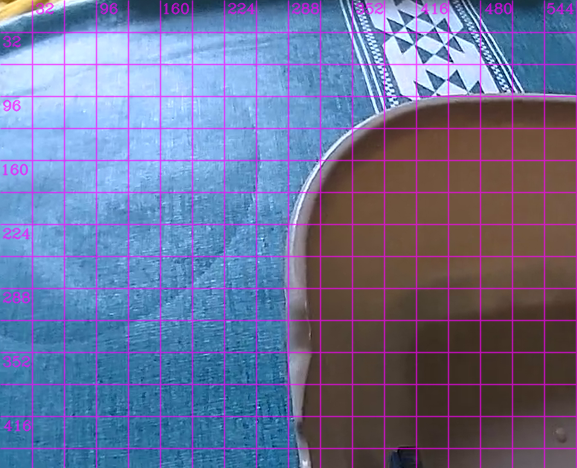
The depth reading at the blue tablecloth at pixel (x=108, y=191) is 19 cm.
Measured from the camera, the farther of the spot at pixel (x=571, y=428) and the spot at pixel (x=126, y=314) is the spot at pixel (x=126, y=314).
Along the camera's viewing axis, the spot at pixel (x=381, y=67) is 22 cm out.
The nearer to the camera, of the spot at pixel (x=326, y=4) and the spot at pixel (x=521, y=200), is the spot at pixel (x=521, y=200).
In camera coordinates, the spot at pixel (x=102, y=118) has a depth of 21 cm.
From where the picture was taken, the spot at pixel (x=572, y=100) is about 12 cm away.
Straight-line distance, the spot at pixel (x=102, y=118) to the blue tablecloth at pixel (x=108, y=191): 4 cm.
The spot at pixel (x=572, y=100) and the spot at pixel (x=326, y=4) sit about 16 cm from each other.
